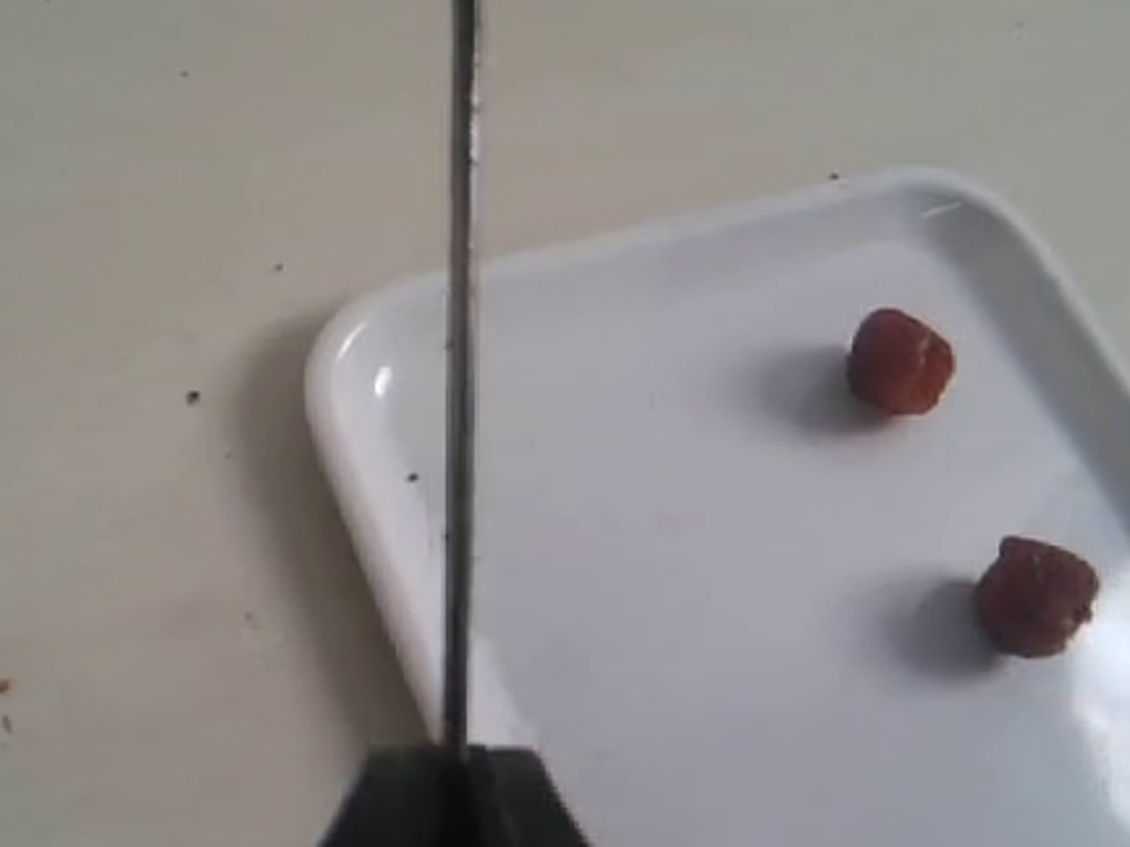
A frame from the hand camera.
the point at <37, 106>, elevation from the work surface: 0 cm.
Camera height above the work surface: 24 cm.
